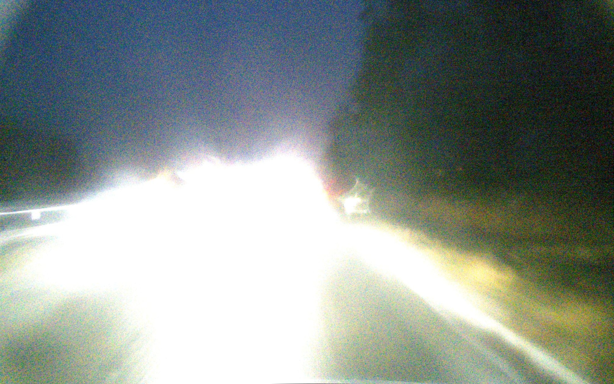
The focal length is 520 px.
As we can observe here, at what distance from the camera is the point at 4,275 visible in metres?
9.36

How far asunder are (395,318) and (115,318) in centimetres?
323

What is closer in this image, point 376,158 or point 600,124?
point 600,124

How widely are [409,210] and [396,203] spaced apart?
4.66m

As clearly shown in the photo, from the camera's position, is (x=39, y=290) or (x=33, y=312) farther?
(x=39, y=290)

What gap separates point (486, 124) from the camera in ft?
70.2

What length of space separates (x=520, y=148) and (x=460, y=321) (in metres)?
12.2

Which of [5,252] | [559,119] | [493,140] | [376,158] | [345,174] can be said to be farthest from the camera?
[345,174]

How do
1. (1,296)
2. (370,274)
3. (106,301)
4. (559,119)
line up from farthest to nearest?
(559,119) > (370,274) > (1,296) > (106,301)

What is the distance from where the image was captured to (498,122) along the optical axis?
2105cm

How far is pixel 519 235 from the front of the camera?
15.7m

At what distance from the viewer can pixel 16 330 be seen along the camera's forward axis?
5.41 meters

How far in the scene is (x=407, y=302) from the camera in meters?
6.73

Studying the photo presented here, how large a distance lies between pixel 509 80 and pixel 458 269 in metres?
15.2

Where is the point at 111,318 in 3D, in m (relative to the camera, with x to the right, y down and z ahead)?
(-2.30, 1.41, 5.91)

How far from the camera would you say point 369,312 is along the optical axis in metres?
6.38

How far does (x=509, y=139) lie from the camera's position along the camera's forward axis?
20.6 m

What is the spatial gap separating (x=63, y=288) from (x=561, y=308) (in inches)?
267

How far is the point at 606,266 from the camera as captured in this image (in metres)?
9.59

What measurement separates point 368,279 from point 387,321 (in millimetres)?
2322

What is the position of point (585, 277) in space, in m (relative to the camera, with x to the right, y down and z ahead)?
(4.50, 1.39, 8.50)

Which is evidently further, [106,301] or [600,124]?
[600,124]

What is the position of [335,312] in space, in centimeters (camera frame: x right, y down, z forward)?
(29, 143, 626)
